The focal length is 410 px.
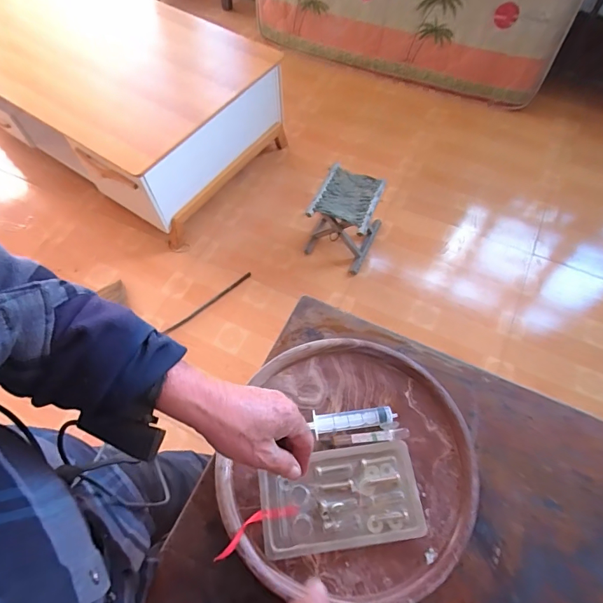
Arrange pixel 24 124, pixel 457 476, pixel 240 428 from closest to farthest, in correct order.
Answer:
pixel 240 428 < pixel 457 476 < pixel 24 124

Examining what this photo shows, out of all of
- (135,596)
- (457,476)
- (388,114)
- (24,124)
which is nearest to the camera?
(135,596)

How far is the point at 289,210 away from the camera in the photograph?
1.68 meters

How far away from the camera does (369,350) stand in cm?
55.4

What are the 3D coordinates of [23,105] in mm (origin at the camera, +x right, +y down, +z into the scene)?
(-986, -694, 1457)

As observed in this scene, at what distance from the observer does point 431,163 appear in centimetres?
179.8

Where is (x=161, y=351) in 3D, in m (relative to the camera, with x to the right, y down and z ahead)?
(-0.119, 0.042, 0.349)

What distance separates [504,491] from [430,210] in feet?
4.75

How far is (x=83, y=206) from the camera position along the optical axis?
5.670 ft

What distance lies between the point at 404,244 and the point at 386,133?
0.58 meters

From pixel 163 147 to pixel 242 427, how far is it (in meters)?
1.21

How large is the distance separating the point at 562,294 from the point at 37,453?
2272mm

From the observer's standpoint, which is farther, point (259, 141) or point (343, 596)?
point (259, 141)

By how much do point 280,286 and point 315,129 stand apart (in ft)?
2.66

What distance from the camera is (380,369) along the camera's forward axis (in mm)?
545

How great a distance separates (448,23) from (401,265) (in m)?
1.19

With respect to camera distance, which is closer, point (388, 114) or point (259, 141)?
point (259, 141)

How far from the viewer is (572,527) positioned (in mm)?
466

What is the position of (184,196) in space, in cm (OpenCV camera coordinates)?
(-42.2, -37.8, 148.4)

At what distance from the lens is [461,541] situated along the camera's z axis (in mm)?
441

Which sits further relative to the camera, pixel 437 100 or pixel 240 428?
pixel 437 100

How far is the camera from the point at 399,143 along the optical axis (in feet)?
6.12

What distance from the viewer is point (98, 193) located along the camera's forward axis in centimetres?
169.8
